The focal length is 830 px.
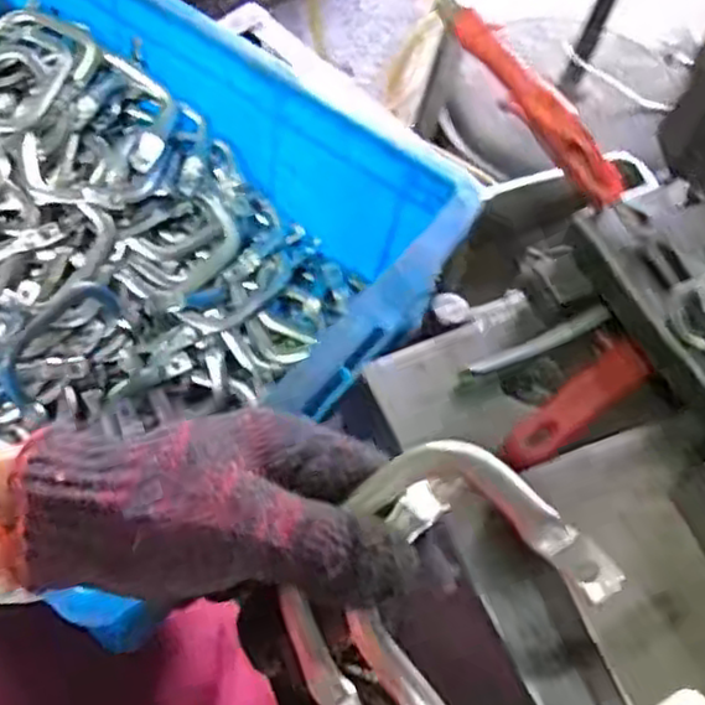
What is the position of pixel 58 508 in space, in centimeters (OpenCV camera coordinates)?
(-10.7, 5.7, 29.3)

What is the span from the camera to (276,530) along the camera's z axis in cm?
28.6

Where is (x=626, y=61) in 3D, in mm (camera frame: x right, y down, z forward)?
(516, -571, 1690)

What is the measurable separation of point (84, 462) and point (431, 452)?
0.127m

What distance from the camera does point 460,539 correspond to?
0.425 metres

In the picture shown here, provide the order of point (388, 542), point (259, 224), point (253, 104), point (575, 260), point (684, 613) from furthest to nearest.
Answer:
point (259, 224), point (253, 104), point (575, 260), point (684, 613), point (388, 542)

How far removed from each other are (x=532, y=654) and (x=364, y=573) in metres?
0.148

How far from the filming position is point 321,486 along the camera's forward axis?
0.309 m

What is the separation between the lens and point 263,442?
31.1cm

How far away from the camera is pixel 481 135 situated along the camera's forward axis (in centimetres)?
148.8

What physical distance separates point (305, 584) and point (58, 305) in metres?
0.334

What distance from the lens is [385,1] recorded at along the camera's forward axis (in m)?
1.715

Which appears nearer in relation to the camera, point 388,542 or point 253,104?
point 388,542

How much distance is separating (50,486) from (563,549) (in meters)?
0.177

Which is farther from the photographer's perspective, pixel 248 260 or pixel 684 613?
pixel 248 260

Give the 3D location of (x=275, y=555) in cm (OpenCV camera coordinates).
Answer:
(-2.8, 6.8, 28.7)

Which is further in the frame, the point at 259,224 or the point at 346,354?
the point at 259,224

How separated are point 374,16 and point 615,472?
58.20 inches

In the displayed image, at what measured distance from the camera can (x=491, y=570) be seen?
0.419m

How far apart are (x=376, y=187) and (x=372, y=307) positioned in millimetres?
132

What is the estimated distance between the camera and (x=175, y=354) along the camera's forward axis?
1.950ft

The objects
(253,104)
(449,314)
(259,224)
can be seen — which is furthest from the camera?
(259,224)

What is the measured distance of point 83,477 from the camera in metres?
0.296
